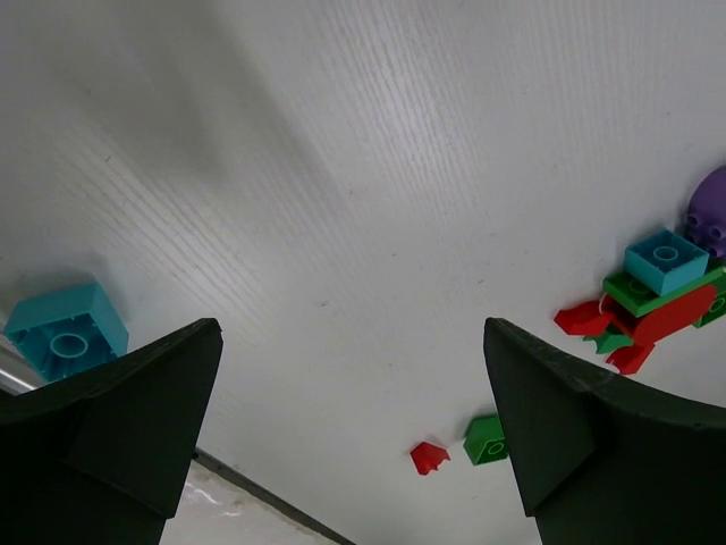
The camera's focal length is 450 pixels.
### Asked which side of the green brick @ (x=484, y=445) the purple lego @ (x=707, y=209) is on, which answer would be the truth, left or right?
right

### Should an alarm that triggers when the green brick @ (x=484, y=445) is left of the gripper in the camera view stay silent?
yes

